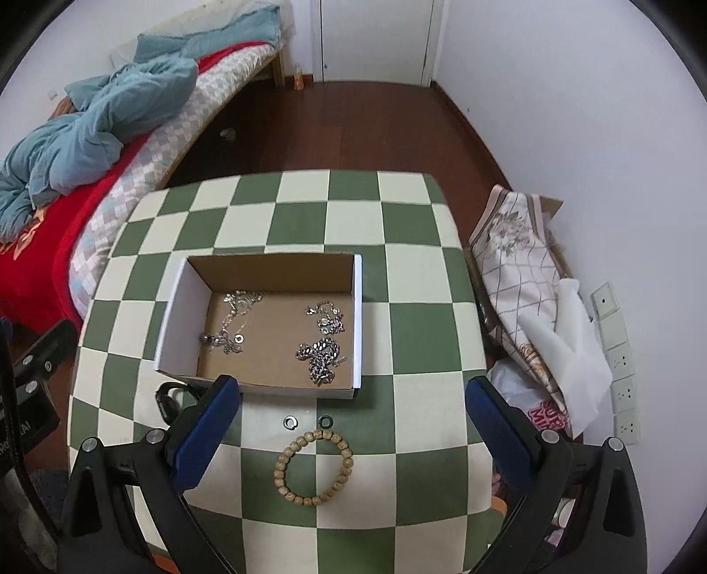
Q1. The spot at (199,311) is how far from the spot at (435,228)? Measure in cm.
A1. about 31.9 cm

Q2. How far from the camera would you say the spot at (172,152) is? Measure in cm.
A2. about 51.8 cm

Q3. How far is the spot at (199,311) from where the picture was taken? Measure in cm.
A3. about 27.1 cm

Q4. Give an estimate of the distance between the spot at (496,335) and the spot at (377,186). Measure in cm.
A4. about 48.2 cm

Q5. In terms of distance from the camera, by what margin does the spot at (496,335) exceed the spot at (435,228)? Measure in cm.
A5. about 26.4 cm

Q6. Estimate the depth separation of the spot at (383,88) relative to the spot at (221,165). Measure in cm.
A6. about 47.9 cm

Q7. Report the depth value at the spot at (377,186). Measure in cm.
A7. about 39.2 cm

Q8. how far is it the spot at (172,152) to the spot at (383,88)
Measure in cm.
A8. about 176.7 cm

